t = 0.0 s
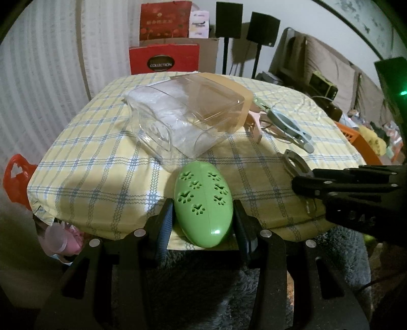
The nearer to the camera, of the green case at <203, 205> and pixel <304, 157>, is the green case at <203, 205>.
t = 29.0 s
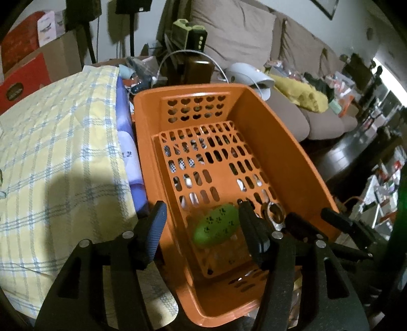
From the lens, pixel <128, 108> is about 21.3cm away.
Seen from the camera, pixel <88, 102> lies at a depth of 16.0cm.
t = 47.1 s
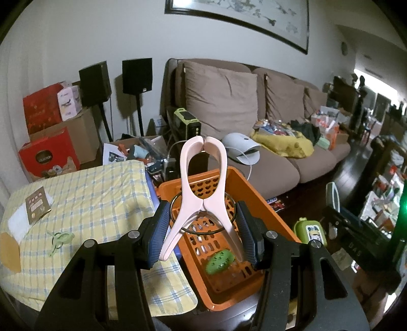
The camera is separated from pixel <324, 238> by 59.1cm.
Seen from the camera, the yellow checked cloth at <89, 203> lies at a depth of 29.3cm.
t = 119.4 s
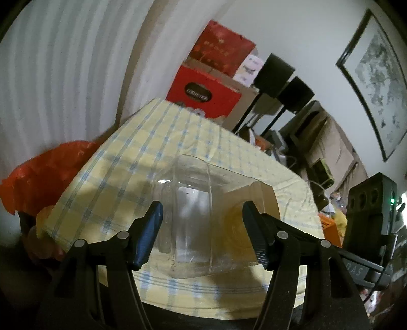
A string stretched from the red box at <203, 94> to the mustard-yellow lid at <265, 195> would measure 55.0cm.
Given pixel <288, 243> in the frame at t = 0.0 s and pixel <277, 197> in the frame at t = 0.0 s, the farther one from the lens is pixel <277, 197> in the frame at t = 0.0 s.
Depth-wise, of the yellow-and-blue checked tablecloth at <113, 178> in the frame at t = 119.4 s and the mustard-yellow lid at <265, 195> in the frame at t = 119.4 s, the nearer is the mustard-yellow lid.
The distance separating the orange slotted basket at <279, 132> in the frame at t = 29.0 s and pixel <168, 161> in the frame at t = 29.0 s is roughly 20.0cm.
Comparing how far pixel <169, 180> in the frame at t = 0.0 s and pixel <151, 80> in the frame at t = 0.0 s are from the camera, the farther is pixel <151, 80> in the frame at t = 0.0 s.
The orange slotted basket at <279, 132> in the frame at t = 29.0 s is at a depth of 24.7cm.
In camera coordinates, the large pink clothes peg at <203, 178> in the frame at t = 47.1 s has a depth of 45.3cm.
